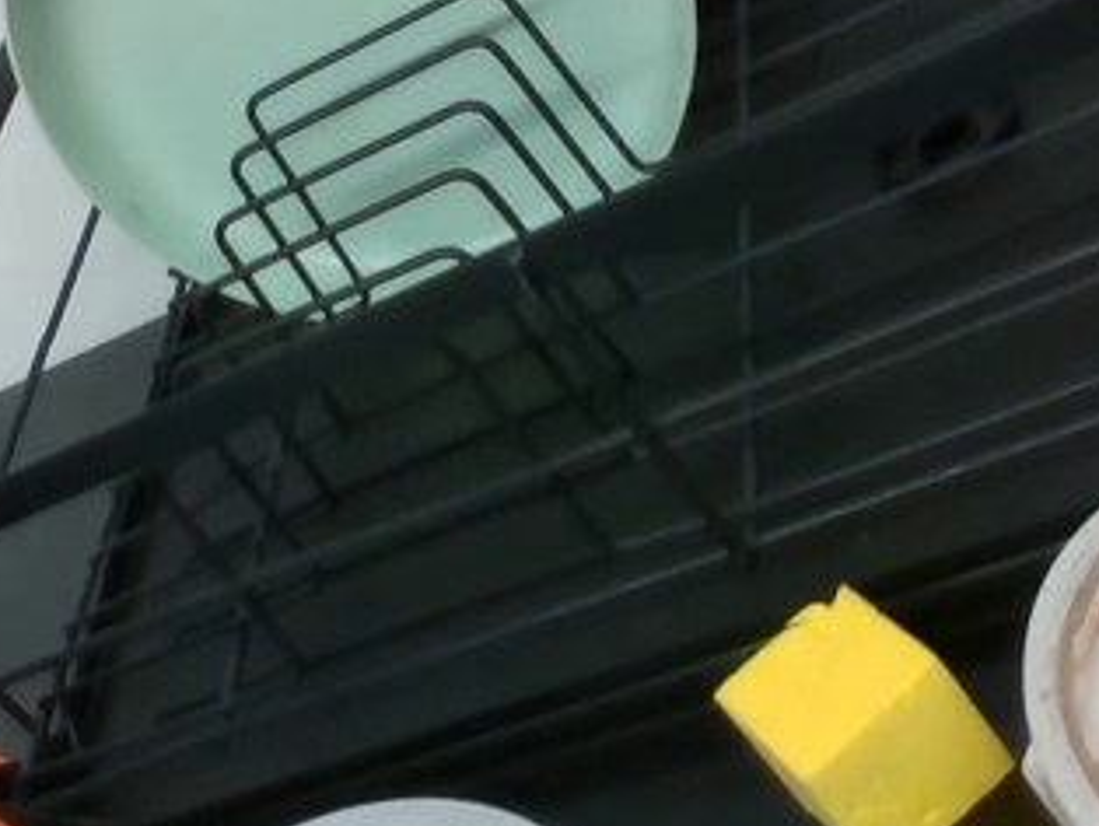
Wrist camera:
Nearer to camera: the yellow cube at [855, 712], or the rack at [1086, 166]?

The yellow cube.

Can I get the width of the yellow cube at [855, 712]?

4.9 cm.

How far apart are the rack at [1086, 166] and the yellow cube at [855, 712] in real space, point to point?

18.4 cm.

